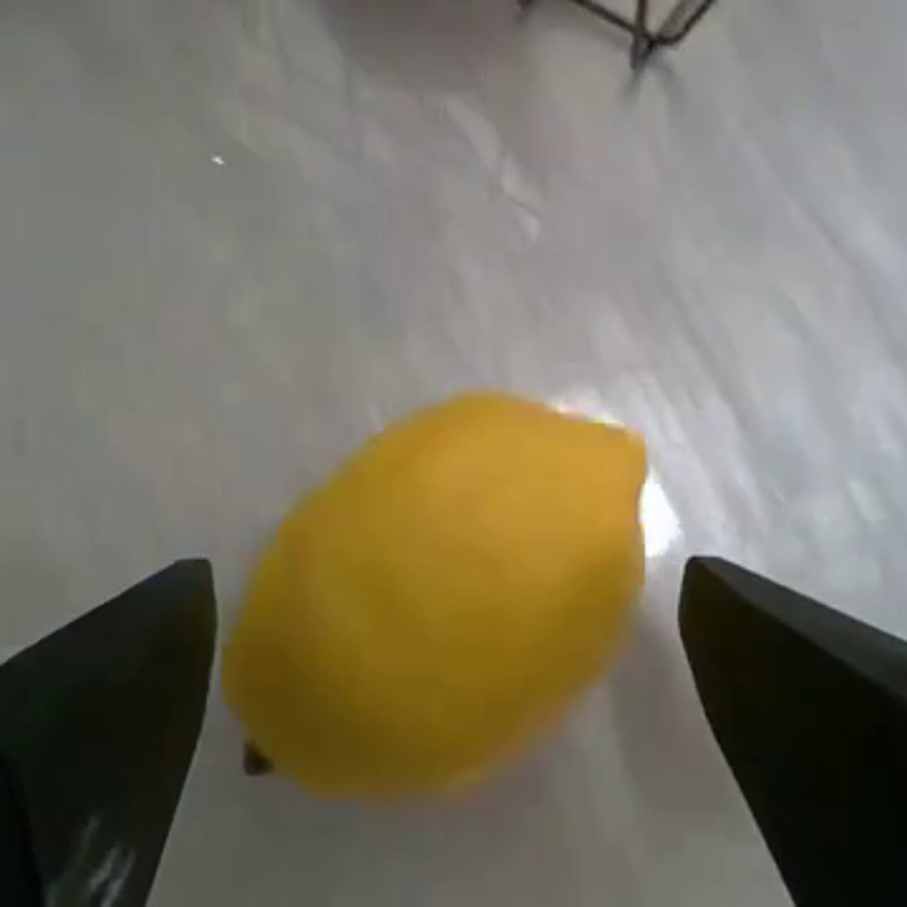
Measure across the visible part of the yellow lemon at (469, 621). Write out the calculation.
True size ≈ 4.2 cm
Opposite edges: (343, 469), (553, 721)
Size in pixels = √((553 − 343)² + (721 − 469)²) = 328 px
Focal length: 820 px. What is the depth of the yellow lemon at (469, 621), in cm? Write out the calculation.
Depth = focal length × true size / size in pixels = 820 × 4.2 / 328 = 10.5 cm
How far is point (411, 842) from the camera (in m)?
0.14
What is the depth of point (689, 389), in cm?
14.9
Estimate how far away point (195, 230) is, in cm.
17.0
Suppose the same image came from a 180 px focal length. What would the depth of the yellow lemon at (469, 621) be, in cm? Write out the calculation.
Depth = focal length × true size / size in pixels = 180 × 4.2 / 328 = 2.3 cm
